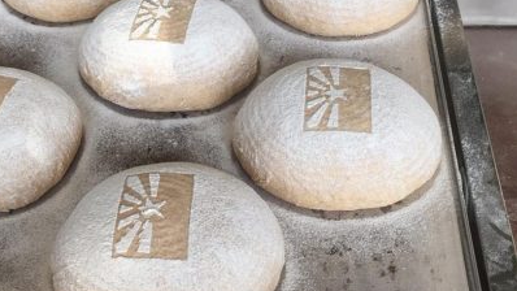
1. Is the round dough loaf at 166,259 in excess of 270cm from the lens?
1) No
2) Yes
1
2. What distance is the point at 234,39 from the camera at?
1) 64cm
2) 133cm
2
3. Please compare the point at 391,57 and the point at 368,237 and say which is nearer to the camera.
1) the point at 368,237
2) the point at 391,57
1
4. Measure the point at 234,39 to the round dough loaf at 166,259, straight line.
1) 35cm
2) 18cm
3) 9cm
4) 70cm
1
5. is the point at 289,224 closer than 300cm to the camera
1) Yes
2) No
1
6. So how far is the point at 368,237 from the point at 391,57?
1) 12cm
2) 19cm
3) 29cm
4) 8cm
3
